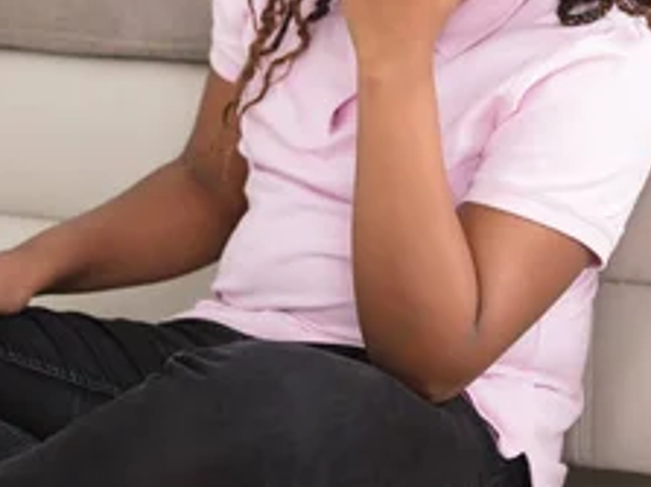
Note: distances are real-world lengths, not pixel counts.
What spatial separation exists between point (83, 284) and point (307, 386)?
19.5 inches

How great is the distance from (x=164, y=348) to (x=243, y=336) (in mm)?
63

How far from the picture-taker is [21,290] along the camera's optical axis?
301 cm

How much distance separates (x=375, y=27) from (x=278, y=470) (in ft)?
0.84

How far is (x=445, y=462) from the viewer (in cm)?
275

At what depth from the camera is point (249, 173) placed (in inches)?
120

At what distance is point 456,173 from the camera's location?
286cm

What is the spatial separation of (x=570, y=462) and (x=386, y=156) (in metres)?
0.57

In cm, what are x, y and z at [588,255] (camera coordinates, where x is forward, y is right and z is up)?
(279, 15, -1)

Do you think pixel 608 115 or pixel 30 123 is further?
pixel 30 123

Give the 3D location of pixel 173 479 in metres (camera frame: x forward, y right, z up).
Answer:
(2.58, -0.08, -0.13)

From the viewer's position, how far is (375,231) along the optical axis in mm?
2662

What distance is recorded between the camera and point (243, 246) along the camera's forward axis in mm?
2994

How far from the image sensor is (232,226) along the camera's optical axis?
315cm

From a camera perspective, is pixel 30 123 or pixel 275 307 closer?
pixel 275 307

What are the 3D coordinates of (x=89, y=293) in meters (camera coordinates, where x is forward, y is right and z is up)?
(3.27, -0.16, -0.03)

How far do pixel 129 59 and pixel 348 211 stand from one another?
1.97 feet

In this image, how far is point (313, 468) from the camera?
2.61 metres

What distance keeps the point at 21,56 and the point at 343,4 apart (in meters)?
0.87

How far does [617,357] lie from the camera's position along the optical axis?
3.13 metres
